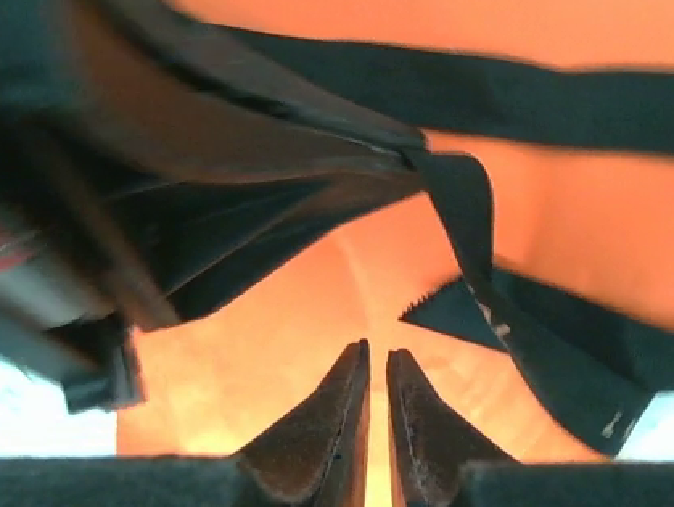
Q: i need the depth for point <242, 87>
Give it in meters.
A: about 0.129 m
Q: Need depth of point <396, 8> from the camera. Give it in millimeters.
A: about 201 mm
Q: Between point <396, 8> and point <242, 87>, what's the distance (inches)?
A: about 3.6 in
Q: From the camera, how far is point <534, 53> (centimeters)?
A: about 18.4 cm
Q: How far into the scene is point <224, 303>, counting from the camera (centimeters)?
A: about 16.3 cm
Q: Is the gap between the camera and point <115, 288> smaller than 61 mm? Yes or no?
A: no
